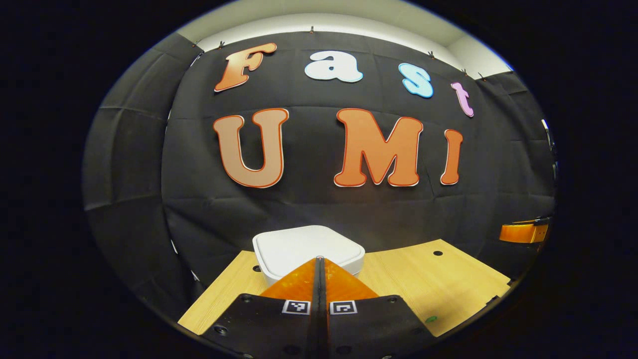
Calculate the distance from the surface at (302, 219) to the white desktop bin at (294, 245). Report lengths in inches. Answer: Around 13 inches, point to point.
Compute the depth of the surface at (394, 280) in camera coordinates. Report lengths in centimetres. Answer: I'd estimate 53 centimetres.
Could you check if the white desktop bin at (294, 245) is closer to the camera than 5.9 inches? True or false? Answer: False.
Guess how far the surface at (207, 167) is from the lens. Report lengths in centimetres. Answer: It's about 63 centimetres away.
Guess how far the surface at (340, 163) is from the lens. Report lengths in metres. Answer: 0.64 metres from the camera.
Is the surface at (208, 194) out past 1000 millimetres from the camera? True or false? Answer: False.
